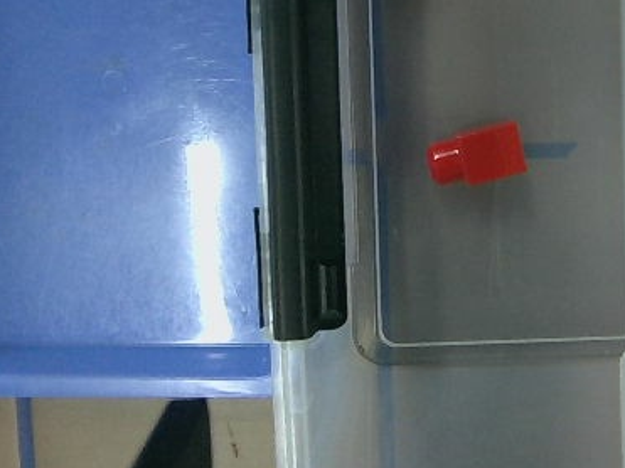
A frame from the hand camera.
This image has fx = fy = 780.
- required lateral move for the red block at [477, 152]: Right.
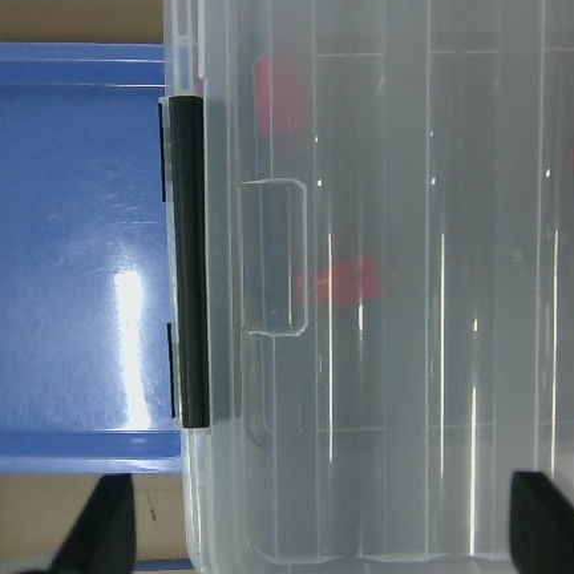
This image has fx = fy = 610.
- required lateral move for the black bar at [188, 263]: Left.
